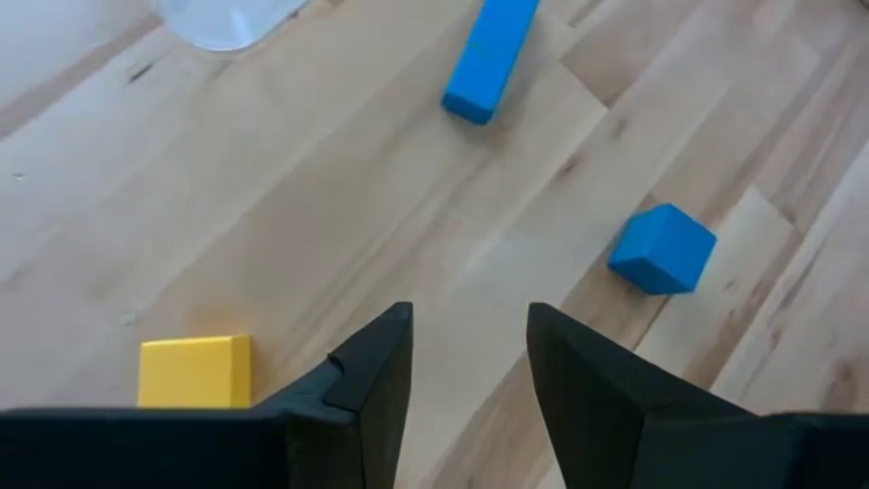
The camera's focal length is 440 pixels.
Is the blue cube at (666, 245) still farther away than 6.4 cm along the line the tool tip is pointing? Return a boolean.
True
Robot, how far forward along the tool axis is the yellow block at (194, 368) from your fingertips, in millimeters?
32 mm forward.
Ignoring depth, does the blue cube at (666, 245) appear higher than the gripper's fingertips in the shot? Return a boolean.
True.
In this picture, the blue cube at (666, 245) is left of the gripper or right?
Right, as far as I can tell.
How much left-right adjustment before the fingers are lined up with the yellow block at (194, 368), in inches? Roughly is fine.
My estimate is 4 in left.
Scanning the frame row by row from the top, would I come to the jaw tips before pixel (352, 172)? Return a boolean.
False.
